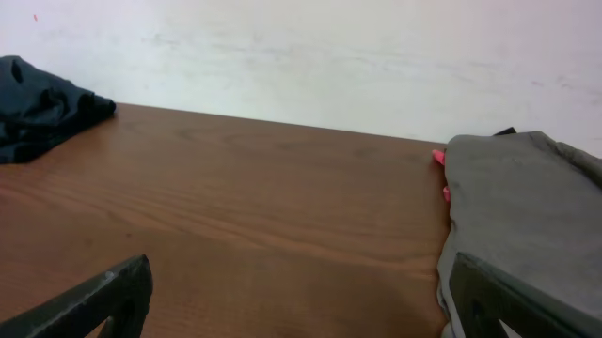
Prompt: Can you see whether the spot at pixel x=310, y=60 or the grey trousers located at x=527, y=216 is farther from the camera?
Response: spot at pixel x=310, y=60

